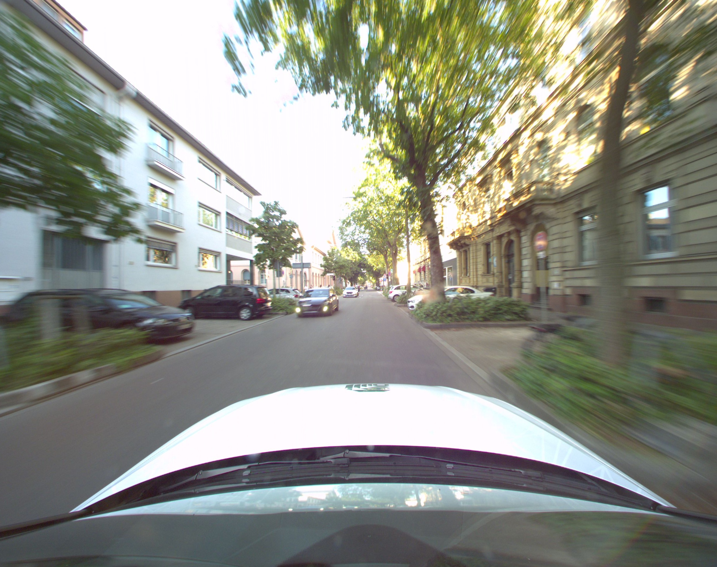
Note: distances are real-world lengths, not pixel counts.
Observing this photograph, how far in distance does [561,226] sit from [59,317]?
15800 millimetres

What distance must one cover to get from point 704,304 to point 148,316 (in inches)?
554

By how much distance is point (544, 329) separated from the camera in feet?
12.6

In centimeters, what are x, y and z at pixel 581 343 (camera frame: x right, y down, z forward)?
(275, 77, 339)

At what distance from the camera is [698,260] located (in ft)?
22.2

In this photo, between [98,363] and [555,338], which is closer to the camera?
[555,338]

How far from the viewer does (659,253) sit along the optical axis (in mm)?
7904

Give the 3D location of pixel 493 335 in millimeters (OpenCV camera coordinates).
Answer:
(3565, 1466, 7367)

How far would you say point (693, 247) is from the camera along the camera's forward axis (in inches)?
270

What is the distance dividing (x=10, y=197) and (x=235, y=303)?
8.09m

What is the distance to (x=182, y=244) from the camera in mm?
16416

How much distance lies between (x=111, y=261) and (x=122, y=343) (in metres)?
9.29

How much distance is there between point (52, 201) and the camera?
4953 millimetres

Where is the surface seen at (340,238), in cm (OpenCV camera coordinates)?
(-270, -501, 3144)

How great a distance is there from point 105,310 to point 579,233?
1614 centimetres

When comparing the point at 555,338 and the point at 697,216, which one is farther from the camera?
the point at 697,216

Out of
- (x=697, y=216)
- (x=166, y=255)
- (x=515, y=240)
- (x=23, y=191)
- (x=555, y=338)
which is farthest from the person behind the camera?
(x=166, y=255)

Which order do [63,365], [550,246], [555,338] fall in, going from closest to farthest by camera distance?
[555,338]
[63,365]
[550,246]

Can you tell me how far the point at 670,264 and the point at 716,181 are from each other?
84.0 inches

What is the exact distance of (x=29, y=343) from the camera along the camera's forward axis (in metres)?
4.92

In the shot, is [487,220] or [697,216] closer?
[697,216]

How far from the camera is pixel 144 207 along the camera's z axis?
5.72m

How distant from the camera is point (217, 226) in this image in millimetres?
20596
